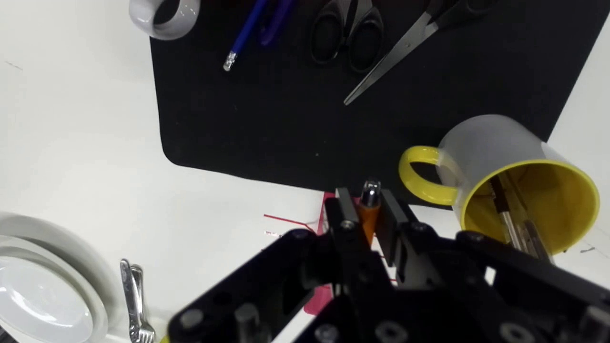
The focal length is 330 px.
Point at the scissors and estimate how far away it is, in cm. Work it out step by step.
Location: (360, 37)
Opposite edges: (312, 25), (381, 39)
Apparent span = √((381 - 312)² + (39 - 25)²) = 70 px
True span ≈ 5.9 cm
Distance from the camera = focal length · true span / apparent span = 330 · 5.9 / 70 = 27.8 cm
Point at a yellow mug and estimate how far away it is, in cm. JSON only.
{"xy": [488, 146], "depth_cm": 23.8}
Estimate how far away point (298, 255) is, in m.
0.110
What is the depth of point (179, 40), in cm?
30.2
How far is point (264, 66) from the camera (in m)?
0.298
